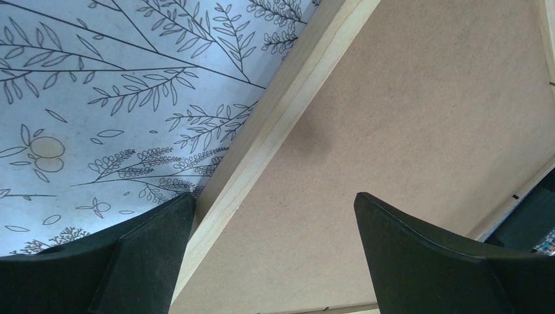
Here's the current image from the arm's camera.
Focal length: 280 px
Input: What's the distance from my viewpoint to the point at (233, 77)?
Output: Approximately 12.4 cm
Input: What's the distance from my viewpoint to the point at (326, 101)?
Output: Approximately 14.6 cm
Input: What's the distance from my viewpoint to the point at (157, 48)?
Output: Approximately 10.4 cm
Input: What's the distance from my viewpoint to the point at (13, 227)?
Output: Approximately 11.8 cm
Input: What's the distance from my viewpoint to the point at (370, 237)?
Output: Approximately 12.5 cm
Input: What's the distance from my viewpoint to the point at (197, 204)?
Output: Approximately 15.0 cm
